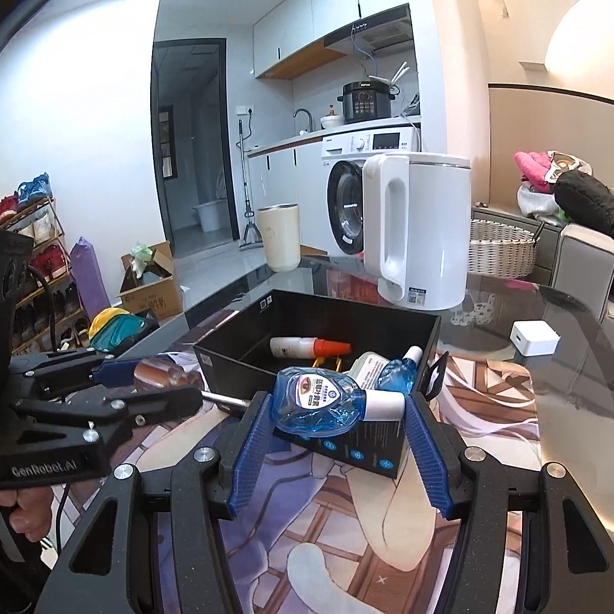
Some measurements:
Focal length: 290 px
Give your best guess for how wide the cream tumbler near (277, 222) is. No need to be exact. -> Roughly 7 centimetres.
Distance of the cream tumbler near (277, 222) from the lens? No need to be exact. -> Roughly 51 centimetres.
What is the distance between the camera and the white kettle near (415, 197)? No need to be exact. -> Roughly 34 centimetres.
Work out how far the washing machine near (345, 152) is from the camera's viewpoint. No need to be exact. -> Roughly 127 centimetres.
